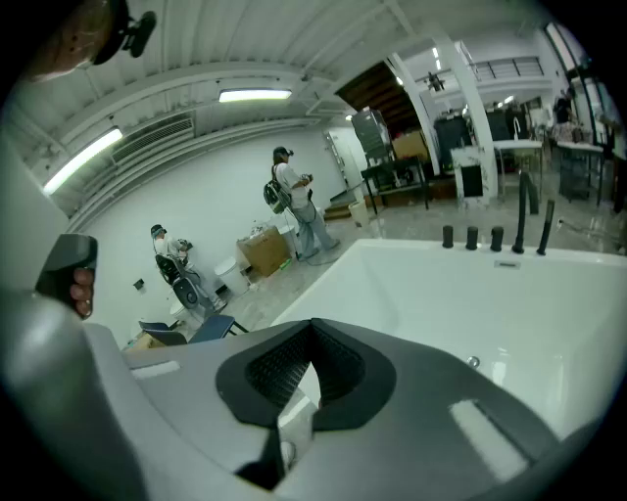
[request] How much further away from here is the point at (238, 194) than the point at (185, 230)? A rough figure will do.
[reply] 2 feet
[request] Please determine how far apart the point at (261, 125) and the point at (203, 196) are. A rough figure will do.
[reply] 6 feet
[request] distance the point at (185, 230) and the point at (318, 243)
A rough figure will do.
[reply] 8 feet
